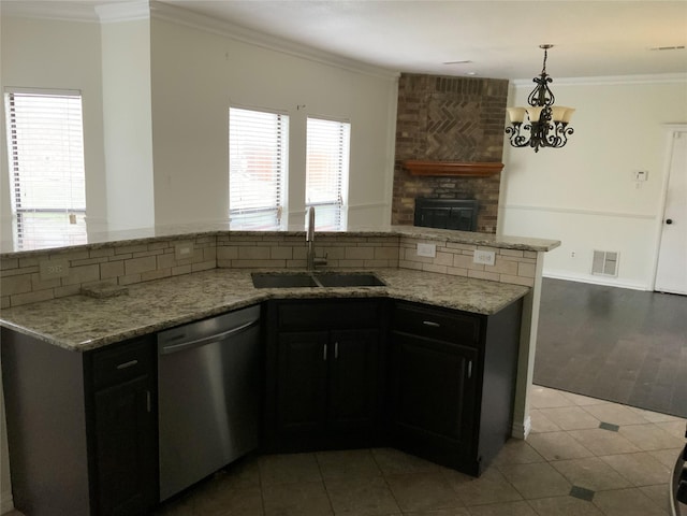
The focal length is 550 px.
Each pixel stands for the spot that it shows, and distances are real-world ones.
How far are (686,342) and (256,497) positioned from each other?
435 cm

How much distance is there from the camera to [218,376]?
8.29 feet

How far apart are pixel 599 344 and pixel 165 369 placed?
4008mm

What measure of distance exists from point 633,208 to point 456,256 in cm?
497

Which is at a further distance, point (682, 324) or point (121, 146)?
point (682, 324)

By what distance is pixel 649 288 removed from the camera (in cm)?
713

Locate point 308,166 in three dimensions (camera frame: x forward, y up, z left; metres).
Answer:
(6.07, 1.00, 0.38)

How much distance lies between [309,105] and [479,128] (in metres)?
2.68

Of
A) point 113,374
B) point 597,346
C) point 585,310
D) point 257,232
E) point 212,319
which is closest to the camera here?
point 113,374

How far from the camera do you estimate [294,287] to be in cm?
314

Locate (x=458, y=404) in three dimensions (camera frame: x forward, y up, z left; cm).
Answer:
(276, -73, -57)

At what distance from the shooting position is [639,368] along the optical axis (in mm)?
4367

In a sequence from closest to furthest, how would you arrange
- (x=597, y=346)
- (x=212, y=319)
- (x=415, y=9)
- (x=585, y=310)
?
1. (x=212, y=319)
2. (x=415, y=9)
3. (x=597, y=346)
4. (x=585, y=310)

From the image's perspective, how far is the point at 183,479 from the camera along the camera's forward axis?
7.95ft

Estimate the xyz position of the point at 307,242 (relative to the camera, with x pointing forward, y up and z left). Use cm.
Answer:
(325, 9, 21)

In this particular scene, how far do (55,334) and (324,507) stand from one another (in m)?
1.38

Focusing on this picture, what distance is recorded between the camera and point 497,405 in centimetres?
293

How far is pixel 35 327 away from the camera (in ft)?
6.70

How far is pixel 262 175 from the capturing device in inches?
217

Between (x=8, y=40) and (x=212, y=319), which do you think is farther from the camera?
(x=8, y=40)

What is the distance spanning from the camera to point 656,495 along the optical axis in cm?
268

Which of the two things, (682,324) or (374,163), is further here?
(374,163)

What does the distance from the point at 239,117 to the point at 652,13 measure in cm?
340
